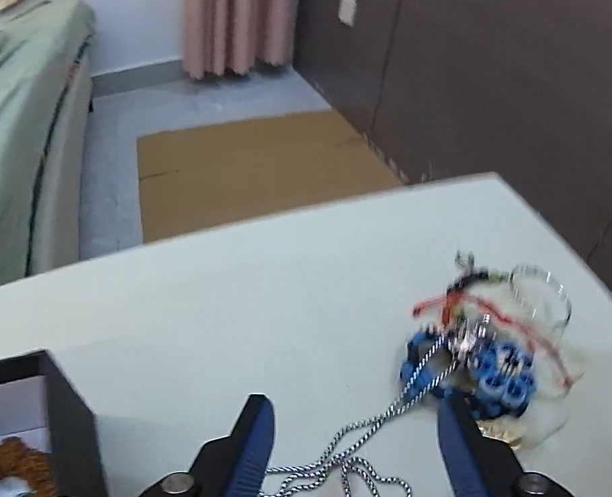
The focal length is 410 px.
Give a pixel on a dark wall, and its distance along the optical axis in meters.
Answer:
(584, 32), 0.488 meters

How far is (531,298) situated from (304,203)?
78.0 cm

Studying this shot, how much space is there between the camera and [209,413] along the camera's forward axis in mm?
178

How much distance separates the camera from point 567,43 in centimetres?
52.6

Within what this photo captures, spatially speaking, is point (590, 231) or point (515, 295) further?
point (590, 231)

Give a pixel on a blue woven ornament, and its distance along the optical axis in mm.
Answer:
[473,367], 183 mm

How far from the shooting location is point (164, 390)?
0.18 metres

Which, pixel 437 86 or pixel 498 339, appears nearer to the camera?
pixel 498 339

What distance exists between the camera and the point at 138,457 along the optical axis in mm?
158

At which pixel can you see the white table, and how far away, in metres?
(228, 301), 0.226 metres

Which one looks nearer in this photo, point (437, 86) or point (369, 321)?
point (369, 321)

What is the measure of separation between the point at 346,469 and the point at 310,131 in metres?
1.18

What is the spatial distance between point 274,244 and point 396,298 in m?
0.08

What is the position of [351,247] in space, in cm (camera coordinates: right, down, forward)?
(2.9, -0.1, 26.3)

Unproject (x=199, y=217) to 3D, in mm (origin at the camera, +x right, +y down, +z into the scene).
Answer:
(-247, -73, 935)

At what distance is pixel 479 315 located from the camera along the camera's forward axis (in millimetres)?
223

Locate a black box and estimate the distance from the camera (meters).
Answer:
(67, 426), 0.127 meters

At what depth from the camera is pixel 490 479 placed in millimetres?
71

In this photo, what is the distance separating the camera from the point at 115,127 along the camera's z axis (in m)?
1.25

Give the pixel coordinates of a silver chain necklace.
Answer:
(330, 483)

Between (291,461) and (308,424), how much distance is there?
0.066 ft

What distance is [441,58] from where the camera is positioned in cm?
83.0
